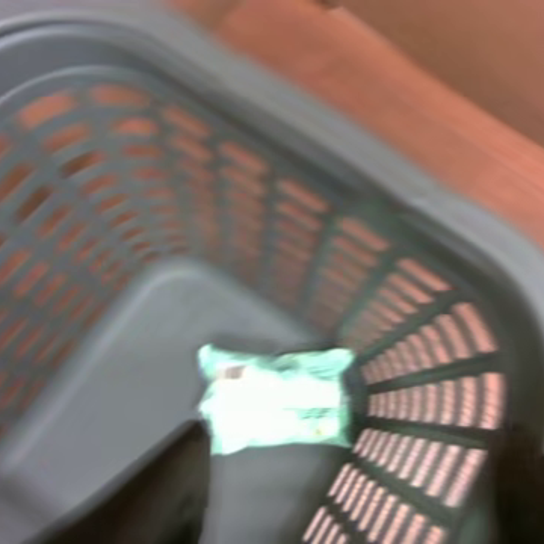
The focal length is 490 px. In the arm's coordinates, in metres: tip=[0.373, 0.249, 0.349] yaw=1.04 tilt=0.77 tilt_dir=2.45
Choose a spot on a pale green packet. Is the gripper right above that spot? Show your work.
Pale green packet: pixel (274, 402)
Spot straight below the gripper: (281, 429)
Error right in the image ~ -0.007 m
Error up in the image ~ 0.022 m
Image right, in the arm's axes = (cos(yaw), sin(yaw)) = (cos(1.04), sin(1.04)) = (0.506, 0.862)
Image up, in the arm's axes = (-sin(yaw), cos(yaw)) = (-0.862, 0.506)
Move = error right * image right + error up * image up = -0.007 * (0.506, 0.862) + 0.022 * (-0.862, 0.506) = (-0.023, 0.005) m
Target = tip + move = (0.373, 0.249) + (-0.023, 0.005) = (0.350, 0.254) m
Length of the move = sqrt((-0.023)**2 + 0.005**2) = 0.024 m
Lined up (within 0.02 m)? 0.024 >= 0.02, so no
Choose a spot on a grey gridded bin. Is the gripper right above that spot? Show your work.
Grey gridded bin: pixel (126, 206)
Spot straight below the gripper: (281, 429)
Error right in the image ~ -0.114 m
Error up in the image ~ 0.142 m
Image right, in the arm's axes = (cos(yaw), sin(yaw)) = (cos(1.04), sin(1.04)) = (0.506, 0.862)
Image up, in the arm's axes = (-sin(yaw), cos(yaw)) = (-0.862, 0.506)
Move = error right * image right + error up * image up = -0.114 * (0.506, 0.862) + 0.142 * (-0.862, 0.506) = (-0.180, -0.026) m
Target = tip + move = (0.373, 0.249) + (-0.180, -0.026) = (0.193, 0.223) m
Length of the move = sqrt((-0.180)**2 + (-0.026)**2) = 0.182 m
Lined up (within 0.02 m)? 0.182 >= 0.02, so no
